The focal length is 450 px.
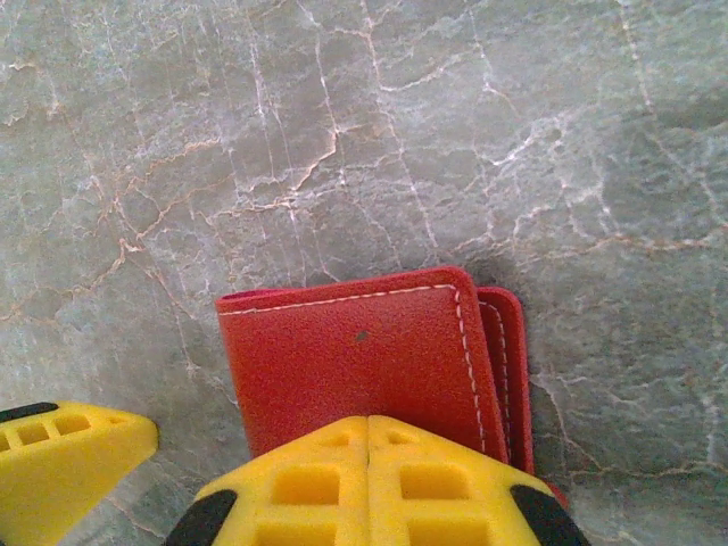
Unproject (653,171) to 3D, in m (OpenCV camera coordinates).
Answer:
(0.047, -0.016, 0.072)

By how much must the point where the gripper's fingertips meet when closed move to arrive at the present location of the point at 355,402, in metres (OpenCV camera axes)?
(-0.003, -0.006, 0.003)

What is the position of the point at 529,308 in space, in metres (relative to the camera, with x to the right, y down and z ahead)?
(0.032, 0.008, 0.087)

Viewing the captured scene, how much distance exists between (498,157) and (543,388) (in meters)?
0.05

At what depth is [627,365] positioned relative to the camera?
0.08m

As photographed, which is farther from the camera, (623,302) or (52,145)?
(52,145)

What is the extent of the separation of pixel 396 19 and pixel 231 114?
54 millimetres

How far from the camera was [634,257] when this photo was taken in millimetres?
76

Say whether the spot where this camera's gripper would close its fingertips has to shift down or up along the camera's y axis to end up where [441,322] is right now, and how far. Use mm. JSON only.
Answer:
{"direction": "up", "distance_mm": 25}

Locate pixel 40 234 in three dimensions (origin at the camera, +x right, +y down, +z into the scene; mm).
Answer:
(-152, -16, 204)

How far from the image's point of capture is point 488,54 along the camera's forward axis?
0.08 metres

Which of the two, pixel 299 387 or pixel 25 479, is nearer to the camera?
pixel 299 387

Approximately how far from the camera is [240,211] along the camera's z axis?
12.8 cm

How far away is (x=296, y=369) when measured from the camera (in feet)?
0.34

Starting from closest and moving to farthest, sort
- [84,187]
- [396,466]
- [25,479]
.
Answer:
[396,466] < [25,479] < [84,187]

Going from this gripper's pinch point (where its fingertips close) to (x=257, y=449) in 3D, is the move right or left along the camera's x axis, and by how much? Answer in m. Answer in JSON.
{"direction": "left", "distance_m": 0.029}

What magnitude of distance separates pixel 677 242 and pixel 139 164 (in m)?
0.15

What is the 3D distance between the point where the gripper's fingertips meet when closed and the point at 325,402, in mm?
13

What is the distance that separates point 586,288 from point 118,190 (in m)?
0.16

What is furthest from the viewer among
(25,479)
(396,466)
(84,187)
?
(84,187)

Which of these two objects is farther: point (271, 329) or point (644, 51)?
point (271, 329)

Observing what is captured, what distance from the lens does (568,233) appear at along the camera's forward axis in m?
0.08

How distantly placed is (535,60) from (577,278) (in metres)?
0.04

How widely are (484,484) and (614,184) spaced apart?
0.05 meters

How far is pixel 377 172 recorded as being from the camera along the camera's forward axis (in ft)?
0.33

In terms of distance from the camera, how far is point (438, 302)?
8.3 centimetres

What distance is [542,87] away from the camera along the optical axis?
79 mm
